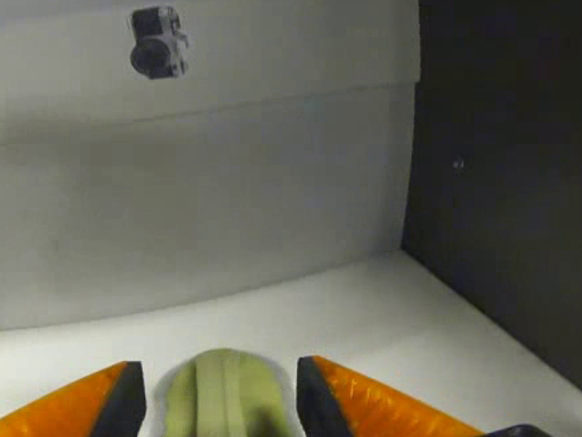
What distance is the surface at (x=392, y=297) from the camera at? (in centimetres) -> Looking through the camera, the surface at (x=392, y=297) is about 33.0cm away.
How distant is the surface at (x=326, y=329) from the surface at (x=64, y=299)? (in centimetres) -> The surface at (x=64, y=299) and the surface at (x=326, y=329) are 18.8cm apart.
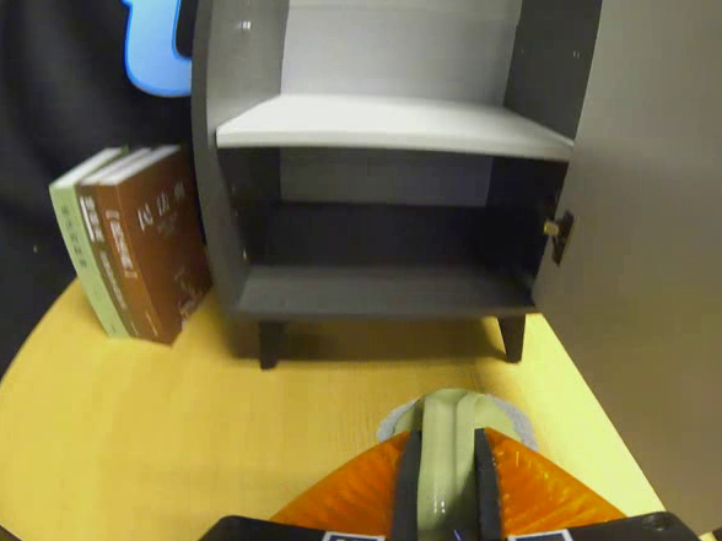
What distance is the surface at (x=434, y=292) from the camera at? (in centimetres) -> Looking through the camera, the surface at (x=434, y=292) is about 44.2cm away.
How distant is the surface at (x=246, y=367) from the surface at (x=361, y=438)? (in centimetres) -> The surface at (x=361, y=438) and the surface at (x=246, y=367) are 18.8cm apart.
